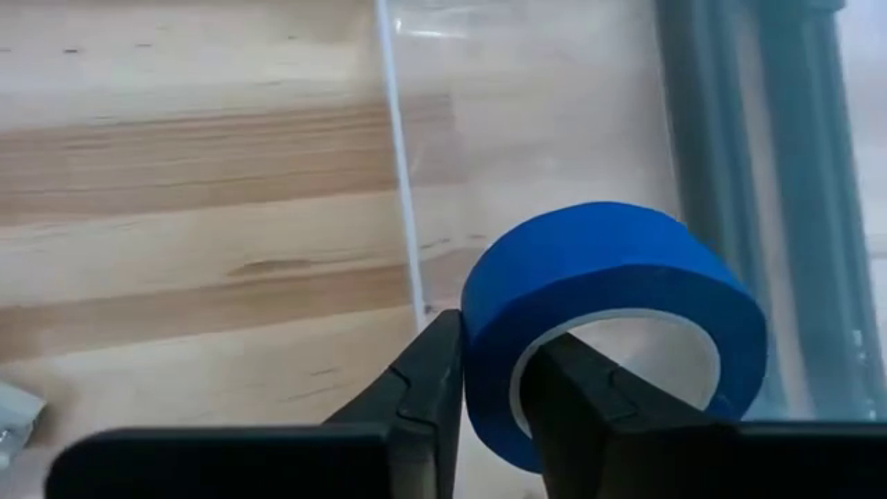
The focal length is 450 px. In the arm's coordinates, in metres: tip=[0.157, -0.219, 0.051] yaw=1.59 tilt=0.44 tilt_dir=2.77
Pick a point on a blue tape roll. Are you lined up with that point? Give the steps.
Blue tape roll: pixel (599, 257)
Spot straight below the gripper: (448, 304)
Gap right in the picture ~ 0.011 m
Gap up in the picture ~ 0.016 m
Picture right, in the arm's axes = (cos(yaw), sin(yaw)) = (cos(1.59), sin(1.59)) = (-0.019, 1.000)
Picture up, in the arm's axes = (-sin(yaw), cos(yaw)) = (-1.000, -0.019)
Move = gap right * picture right + gap up * picture up = 0.011 * (-0.019, 1.000) + 0.016 * (-1.000, -0.019) = (-0.016, 0.011) m
Target = tip + move = (0.157, -0.219) + (-0.016, 0.011) = (0.141, -0.208) m
Length of the move = sqrt((-0.016)**2 + 0.011**2) = 0.019 m
Lined up (within 0.02 m)? 0.019 < 0.02, so yes
